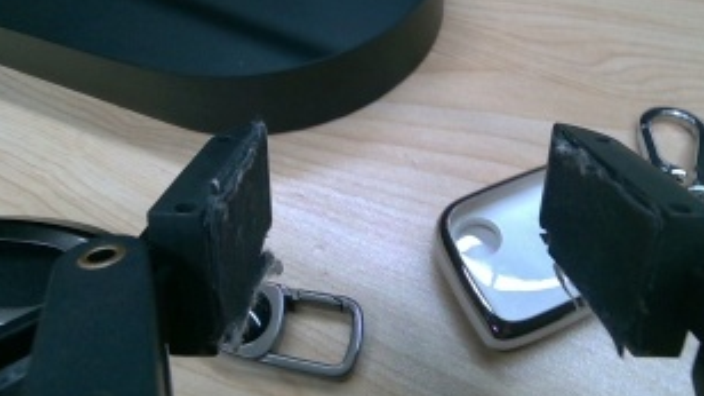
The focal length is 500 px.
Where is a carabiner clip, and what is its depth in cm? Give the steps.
Position in the image: (277, 296)
Edges: (287, 367), (302, 291)
Span in pixels = √((302 - 287)² + (367 - 291)²) = 77 px
Actual span ≈ 2.0 cm
Depth = focal length × actual span / span in pixels = 500 × 2.0 / 77 = 13.0 cm
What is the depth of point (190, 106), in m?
0.172
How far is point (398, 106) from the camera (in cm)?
18.6
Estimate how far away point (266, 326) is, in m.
0.135
